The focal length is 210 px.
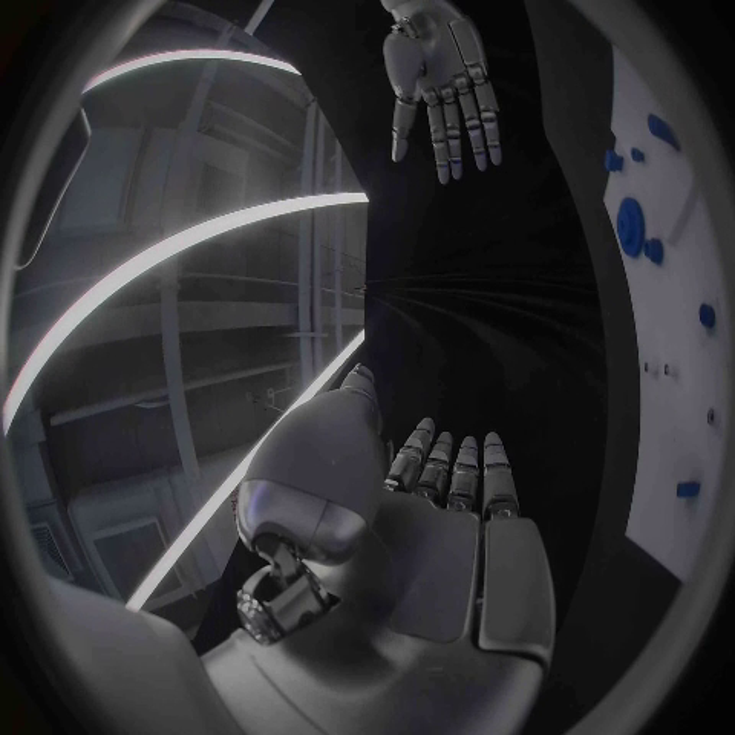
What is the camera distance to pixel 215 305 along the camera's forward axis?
167.2 cm

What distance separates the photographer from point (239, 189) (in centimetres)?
191.1

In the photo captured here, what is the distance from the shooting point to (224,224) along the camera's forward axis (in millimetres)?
1085

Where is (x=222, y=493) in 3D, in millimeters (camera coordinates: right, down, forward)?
(-1070, 720, 1191)

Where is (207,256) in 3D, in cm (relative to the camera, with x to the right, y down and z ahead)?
(-172.8, -95.2, 169.8)

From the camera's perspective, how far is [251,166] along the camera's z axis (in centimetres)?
196.9

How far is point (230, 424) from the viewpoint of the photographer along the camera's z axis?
7.079ft

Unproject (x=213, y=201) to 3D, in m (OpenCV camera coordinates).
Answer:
(-1.788, -1.524, 1.690)

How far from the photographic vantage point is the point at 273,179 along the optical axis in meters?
2.239

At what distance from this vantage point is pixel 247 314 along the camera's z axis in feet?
6.324

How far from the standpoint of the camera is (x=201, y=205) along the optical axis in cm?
159.0

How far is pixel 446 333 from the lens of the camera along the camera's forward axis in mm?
922
